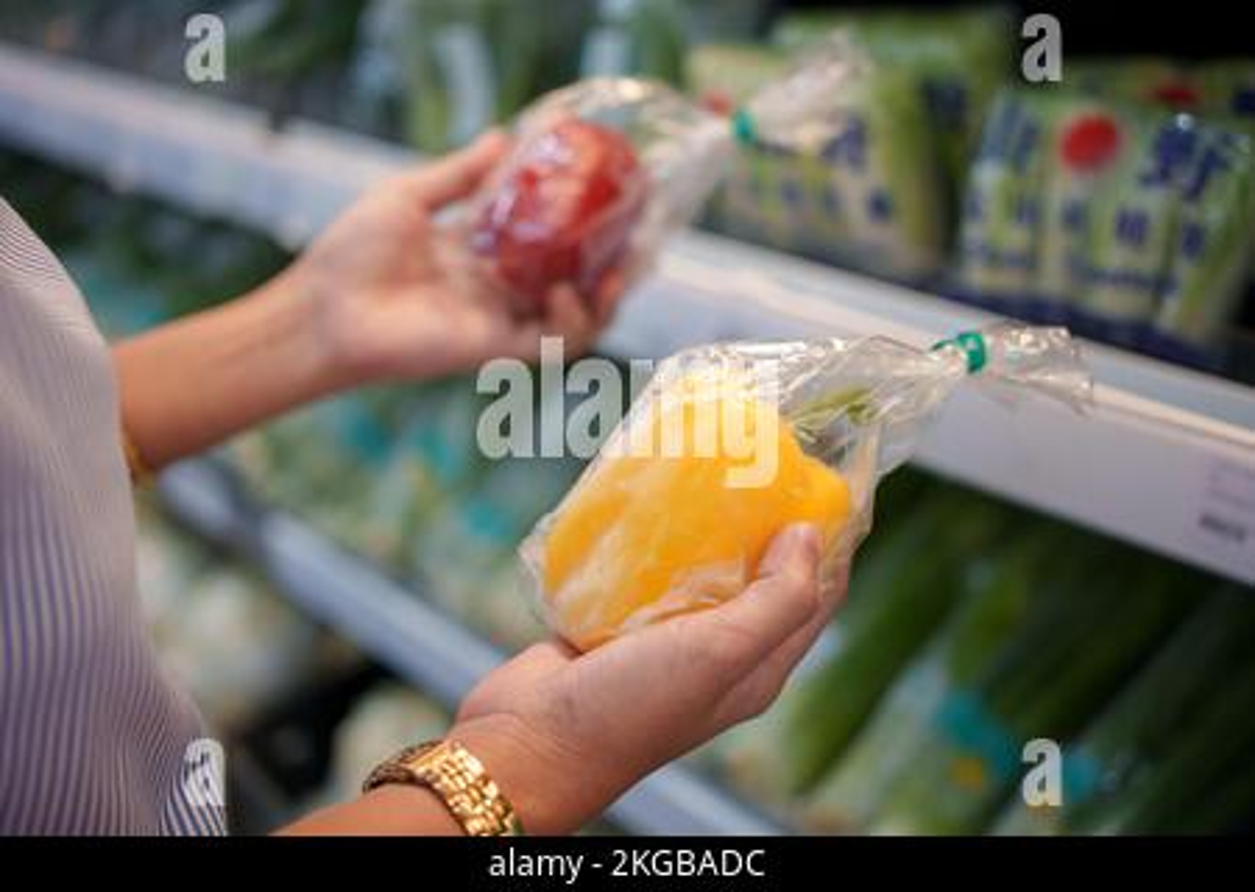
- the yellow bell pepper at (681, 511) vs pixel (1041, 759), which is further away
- Pixel (1041, 759).
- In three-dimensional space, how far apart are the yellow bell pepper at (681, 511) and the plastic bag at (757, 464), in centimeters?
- 3.2 cm.
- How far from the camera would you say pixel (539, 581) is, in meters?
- 0.755 m.
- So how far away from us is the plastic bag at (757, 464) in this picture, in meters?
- 0.718 m.
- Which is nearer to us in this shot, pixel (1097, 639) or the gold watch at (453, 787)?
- The gold watch at (453, 787).
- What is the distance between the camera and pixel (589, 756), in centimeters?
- 69.8 cm.
